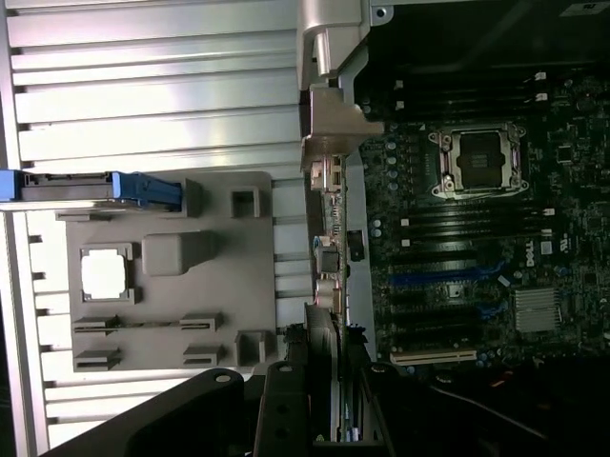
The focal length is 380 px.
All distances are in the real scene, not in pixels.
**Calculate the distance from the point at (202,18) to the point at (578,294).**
19.4 inches

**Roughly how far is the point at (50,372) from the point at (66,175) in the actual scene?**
11.0 inches

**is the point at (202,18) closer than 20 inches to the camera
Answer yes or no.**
yes

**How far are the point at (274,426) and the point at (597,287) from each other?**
17.6 inches

